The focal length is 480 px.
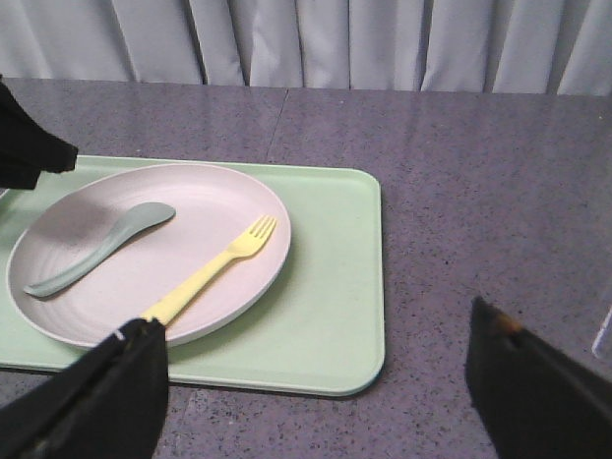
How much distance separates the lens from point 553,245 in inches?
17.32

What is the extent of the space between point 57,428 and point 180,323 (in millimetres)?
306

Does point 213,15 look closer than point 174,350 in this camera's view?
No

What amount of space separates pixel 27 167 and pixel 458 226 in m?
0.370

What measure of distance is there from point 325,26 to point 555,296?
1.514ft

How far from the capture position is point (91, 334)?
353 millimetres

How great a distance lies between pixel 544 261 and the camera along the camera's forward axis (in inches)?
16.71

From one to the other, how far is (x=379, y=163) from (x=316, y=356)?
0.272 metres

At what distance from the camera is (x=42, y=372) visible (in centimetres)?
34.3

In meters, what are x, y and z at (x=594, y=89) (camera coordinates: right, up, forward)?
(0.403, 0.195, 0.679)

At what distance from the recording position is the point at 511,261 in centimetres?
42.4

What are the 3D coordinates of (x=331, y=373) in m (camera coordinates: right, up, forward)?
(0.017, -0.099, 0.337)

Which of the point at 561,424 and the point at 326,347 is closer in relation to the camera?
the point at 561,424

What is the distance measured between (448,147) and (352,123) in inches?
4.98

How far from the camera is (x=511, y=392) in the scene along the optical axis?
9.5 centimetres

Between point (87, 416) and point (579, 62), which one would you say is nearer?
point (87, 416)

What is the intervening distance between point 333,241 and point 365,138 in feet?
0.668

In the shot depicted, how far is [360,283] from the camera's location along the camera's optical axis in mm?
402

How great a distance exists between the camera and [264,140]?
23.44 inches

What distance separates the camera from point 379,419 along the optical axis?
0.315m

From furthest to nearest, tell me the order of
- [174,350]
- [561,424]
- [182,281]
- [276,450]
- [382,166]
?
[382,166] → [182,281] → [174,350] → [276,450] → [561,424]

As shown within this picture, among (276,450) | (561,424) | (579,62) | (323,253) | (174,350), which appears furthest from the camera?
(579,62)

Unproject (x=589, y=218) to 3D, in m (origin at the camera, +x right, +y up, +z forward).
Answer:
(0.272, 0.011, 0.469)
